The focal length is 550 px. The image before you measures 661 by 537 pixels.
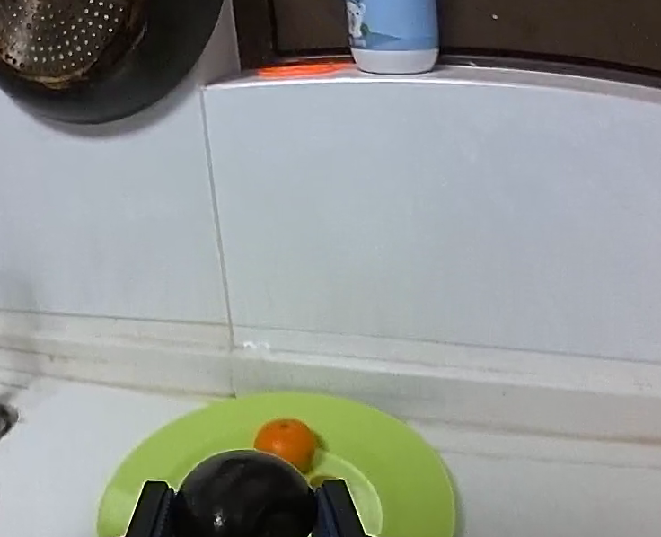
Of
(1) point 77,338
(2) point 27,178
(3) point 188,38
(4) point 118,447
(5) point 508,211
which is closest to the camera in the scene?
(3) point 188,38

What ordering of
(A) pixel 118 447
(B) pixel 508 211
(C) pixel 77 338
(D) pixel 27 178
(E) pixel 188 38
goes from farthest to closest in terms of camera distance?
(C) pixel 77 338
(D) pixel 27 178
(A) pixel 118 447
(B) pixel 508 211
(E) pixel 188 38

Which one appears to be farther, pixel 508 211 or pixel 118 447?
pixel 118 447

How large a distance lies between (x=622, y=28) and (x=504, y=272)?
21.1cm

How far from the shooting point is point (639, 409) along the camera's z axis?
366 millimetres

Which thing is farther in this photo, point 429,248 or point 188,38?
point 429,248

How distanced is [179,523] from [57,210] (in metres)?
0.39

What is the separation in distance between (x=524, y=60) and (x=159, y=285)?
333 millimetres

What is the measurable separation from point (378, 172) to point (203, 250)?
14.5 centimetres

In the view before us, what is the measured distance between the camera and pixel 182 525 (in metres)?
0.10

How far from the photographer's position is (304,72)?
0.36 meters

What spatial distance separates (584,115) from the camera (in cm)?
31.5

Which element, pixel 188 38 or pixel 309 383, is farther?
pixel 309 383

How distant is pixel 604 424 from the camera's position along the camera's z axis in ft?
1.23

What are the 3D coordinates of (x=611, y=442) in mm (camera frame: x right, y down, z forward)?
(224, 124, 377)

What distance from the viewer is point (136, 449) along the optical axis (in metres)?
0.35

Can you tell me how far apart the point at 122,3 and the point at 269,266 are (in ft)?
0.70

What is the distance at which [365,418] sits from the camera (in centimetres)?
38.7

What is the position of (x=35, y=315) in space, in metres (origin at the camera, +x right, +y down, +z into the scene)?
(-0.280, 0.039, 0.474)

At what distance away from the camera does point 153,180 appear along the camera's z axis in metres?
0.39

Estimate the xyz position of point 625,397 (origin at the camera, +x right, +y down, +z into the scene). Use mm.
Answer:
(225, 87, 366)

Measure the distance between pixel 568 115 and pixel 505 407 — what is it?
21.1 centimetres

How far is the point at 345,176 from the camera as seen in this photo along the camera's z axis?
14.41 inches
